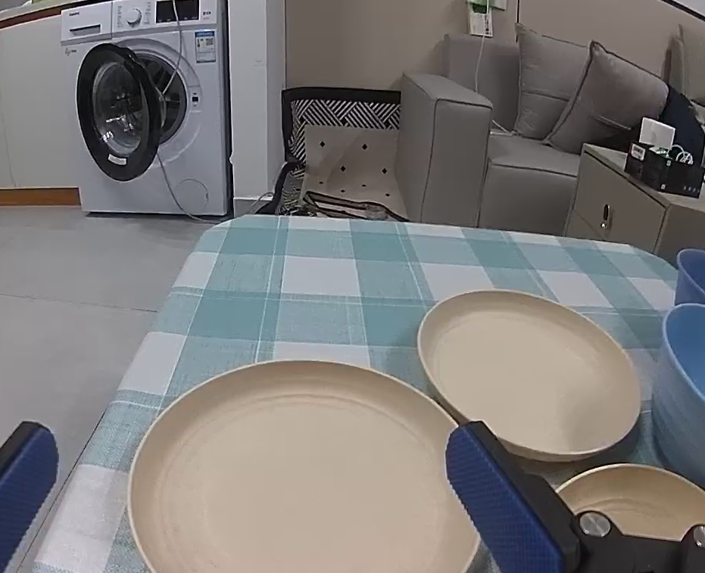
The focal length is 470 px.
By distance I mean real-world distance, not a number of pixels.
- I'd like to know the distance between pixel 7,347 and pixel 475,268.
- 110.4cm.
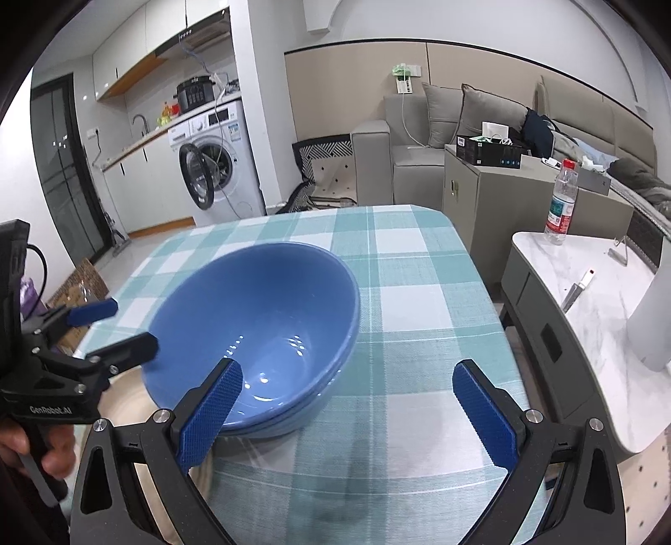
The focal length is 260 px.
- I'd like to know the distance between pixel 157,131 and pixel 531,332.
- 236.6cm.
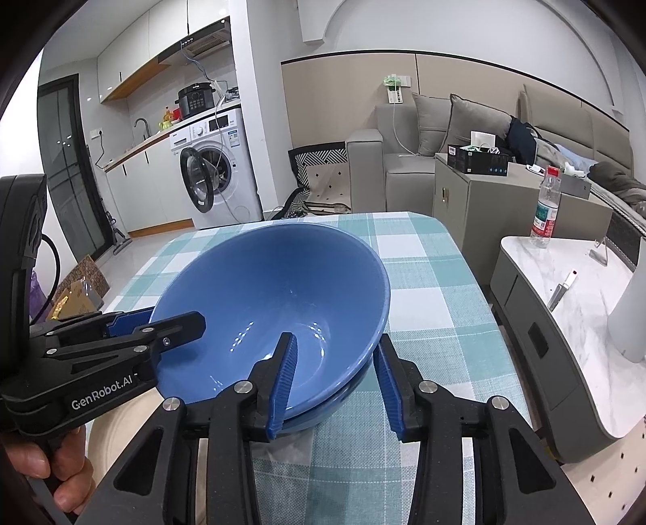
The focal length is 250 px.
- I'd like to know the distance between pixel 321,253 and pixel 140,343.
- 14.9cm.
